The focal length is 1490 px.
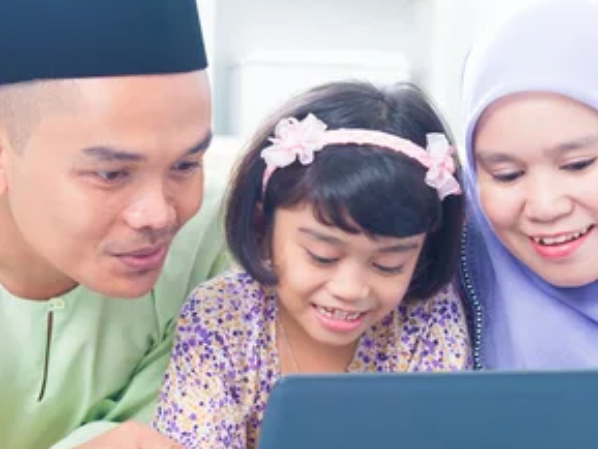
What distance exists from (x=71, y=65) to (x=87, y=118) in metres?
0.06

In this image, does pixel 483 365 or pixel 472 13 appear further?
pixel 472 13

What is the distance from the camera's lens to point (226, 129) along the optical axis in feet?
15.7

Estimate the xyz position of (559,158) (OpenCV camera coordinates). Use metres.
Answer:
(0.31, -0.08, 1.75)

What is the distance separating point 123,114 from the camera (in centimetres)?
155

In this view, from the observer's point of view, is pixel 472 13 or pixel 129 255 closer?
pixel 129 255

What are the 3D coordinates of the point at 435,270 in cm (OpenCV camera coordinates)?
(17, 6, 182)

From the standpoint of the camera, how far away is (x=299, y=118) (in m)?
1.82

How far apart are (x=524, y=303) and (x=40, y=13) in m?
0.70

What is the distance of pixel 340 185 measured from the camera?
5.58 ft

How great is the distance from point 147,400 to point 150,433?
17.7 inches

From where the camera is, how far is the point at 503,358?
1868mm

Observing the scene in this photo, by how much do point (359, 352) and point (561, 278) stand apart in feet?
0.89

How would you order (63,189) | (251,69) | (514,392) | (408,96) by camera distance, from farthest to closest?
(251,69), (408,96), (63,189), (514,392)

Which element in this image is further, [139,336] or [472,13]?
[472,13]

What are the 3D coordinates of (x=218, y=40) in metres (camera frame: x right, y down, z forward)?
(-0.27, -0.61, 4.93)

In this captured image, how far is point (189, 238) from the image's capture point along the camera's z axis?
1.95 m

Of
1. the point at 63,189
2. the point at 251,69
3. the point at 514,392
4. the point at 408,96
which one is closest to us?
the point at 514,392

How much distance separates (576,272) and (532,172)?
13 centimetres

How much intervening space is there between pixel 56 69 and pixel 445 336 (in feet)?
1.96

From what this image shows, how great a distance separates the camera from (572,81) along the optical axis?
1768mm

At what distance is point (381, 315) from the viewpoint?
1.75 metres

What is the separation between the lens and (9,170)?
1.64 m
